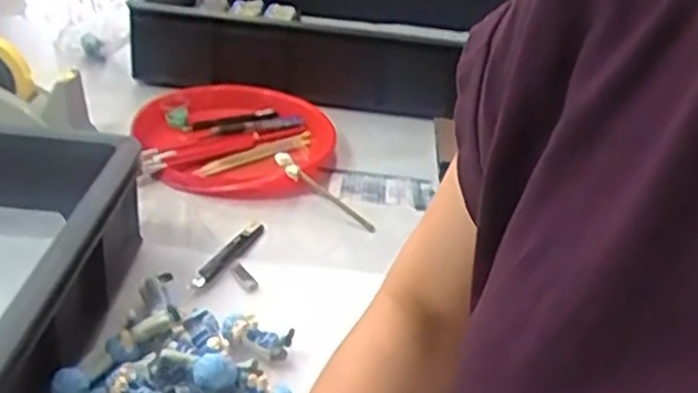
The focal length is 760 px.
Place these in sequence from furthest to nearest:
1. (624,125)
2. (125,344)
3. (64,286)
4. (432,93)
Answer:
(432,93)
(125,344)
(64,286)
(624,125)

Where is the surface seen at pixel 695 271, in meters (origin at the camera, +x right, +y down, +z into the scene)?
(0.097, 0.021, 0.211)

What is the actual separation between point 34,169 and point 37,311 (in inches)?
12.00

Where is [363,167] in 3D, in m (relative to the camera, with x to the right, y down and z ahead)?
(0.020, -0.038, 1.010)

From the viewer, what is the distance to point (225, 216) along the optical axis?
0.879 meters

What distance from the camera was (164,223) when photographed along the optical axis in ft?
2.760

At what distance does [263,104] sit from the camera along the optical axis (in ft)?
3.722

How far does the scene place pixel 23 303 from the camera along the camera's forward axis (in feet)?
1.688

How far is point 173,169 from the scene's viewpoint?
94.6 cm

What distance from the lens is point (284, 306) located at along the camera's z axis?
76.3 centimetres

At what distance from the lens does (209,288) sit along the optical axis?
73.9cm

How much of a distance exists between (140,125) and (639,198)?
86.9 centimetres

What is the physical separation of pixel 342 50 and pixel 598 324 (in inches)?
43.66

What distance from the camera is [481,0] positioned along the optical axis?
5.039ft

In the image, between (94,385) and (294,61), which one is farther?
(294,61)

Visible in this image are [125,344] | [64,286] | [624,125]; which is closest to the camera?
[624,125]

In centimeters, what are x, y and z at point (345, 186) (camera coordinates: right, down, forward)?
(-0.5, -1.3, 95.9)

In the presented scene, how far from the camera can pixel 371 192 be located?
95.7cm

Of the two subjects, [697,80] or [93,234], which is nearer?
[697,80]

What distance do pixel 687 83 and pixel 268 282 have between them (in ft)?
1.950

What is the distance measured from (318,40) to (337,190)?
44.9 cm

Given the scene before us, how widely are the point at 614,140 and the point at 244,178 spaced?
757 mm
